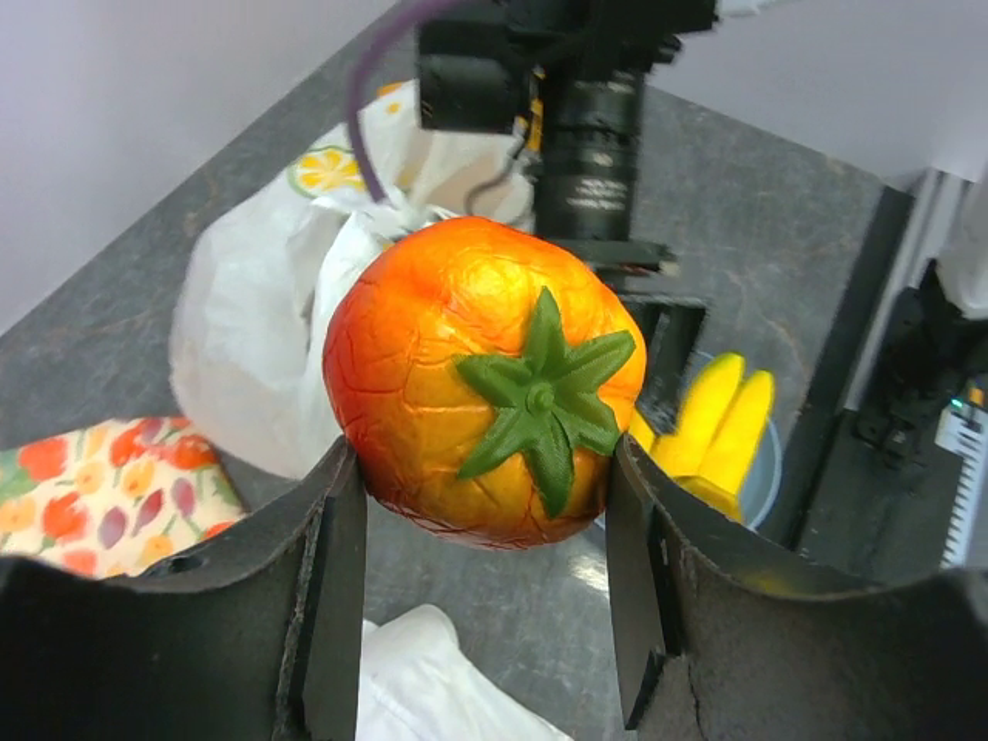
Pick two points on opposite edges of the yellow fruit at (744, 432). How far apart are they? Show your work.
Physical span ≈ 3.6 cm
Edge pixels: (721, 423), (761, 440)
Span in the image = sqrt((761 - 721)^2 + (440 - 423)^2) = 43 px
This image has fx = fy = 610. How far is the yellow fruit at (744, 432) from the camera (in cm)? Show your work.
Distance = focal length * physical span / span in the image = 610 * 3.6 / 43 = 51.1 cm
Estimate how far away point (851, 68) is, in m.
0.691
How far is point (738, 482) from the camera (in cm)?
49.5
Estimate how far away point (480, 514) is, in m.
0.125
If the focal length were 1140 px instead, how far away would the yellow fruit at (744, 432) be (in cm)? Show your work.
Distance = focal length * physical span / span in the image = 1140 * 3.6 / 43 = 95.4 cm
